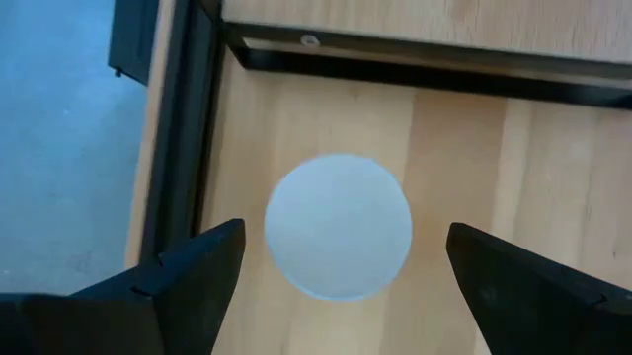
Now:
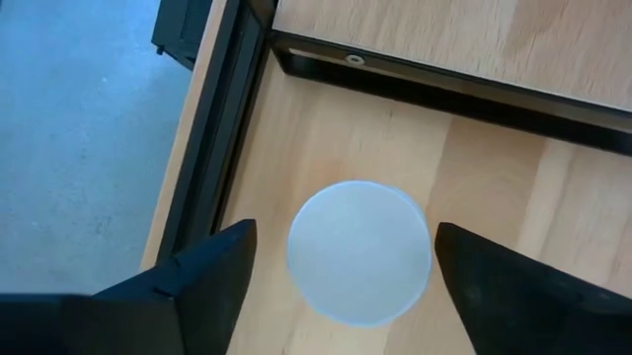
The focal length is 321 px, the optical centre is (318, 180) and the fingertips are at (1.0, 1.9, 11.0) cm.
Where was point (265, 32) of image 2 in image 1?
[216, 24]
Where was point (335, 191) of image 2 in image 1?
[308, 168]
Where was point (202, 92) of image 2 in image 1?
[161, 96]
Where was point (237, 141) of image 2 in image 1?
[205, 143]
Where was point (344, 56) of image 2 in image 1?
[298, 38]
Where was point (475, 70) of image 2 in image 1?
[428, 36]
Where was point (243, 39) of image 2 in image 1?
[196, 40]
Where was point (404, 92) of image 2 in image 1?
[365, 72]
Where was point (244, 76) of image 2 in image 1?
[202, 79]
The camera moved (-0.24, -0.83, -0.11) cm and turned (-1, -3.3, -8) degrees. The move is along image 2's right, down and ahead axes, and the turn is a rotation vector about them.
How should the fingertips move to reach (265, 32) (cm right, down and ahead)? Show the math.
Same point in image 1: (216, 24)
Lens distortion: small
Corrected for the turn = (216, 24) rotated by (1, 3.3, 8) degrees = (258, 8)
Shift in y = 8 - 32 = -24 px
Pixels from centre = 8 - 180 = -172 px
Depth = (focal length * move down - pixels from centre * move ahead) / shift = (321 * (-0.83) - (-172) * (-0.11)) / (-24) = (-266.43 - 18.92) / (-24) = -285.35 / (-24) = 11.9 cm
Right of the camera = (x - centre x) * depth / focal length = (265 - 318) * 11.9 / 321 = -2.0 cm
Down from the camera = (y - centre y) * depth / focal length = (32 - 180) * 11.9 / 321 = -5.5 cm
Offset = (right, down, depth) - fingertips = (-2.0, -5.5, 11.9) - (1.0, 1.9, 11.0) = (-3.0, -7.4, 0.9) cm
Would closing now pinch that exact spot? no
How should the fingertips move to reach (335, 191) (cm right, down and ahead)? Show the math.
Same point in image 1: (308, 168)
Lens distortion: small
Corrected for the turn = (308, 168) rotated by (1, 3.3, 8) degrees = (329, 162)
Shift in y = 162 - 191 = -29 px
Pixels from centre = 162 - 180 = -18 px
Depth = (focal length * move down - pixels from centre * move ahead) / shift = (321 * (-0.83) - (-18) * (-0.11)) / (-29) = (-266.43 - 1.98) / (-29) = -268.41 / (-29) = 9.3 cm
Right of the camera = (x - centre x) * depth / focal length = (335 - 318) * 9.3 / 321 = 0.5 cm
Down from the camera = (y - centre y) * depth / focal length = (191 - 180) * 9.3 / 321 = 0.3 cm
Offset = (right, down, depth) - fingertips = (0.5, 0.3, 9.3) - (1.0, 1.9, 11.0) = (-0.5, -1.6, -1.7) cm
Would closing now pinch that exact spot? no
